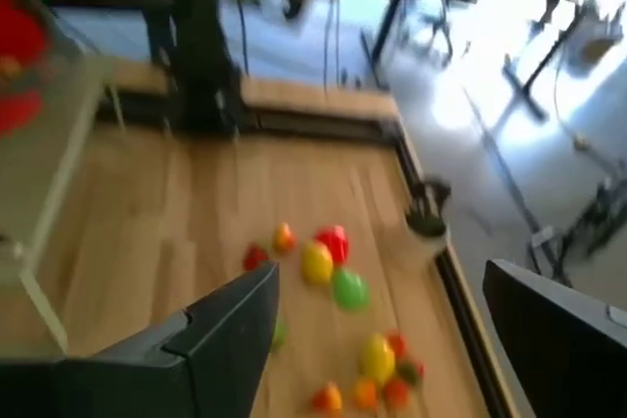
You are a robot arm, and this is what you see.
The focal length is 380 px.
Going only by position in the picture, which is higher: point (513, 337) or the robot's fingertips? The robot's fingertips
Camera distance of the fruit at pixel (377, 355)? Roughly 0.448 metres
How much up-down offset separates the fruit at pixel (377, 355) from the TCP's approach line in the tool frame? Down 0.266 metres
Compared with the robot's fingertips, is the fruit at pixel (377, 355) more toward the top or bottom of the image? Bottom
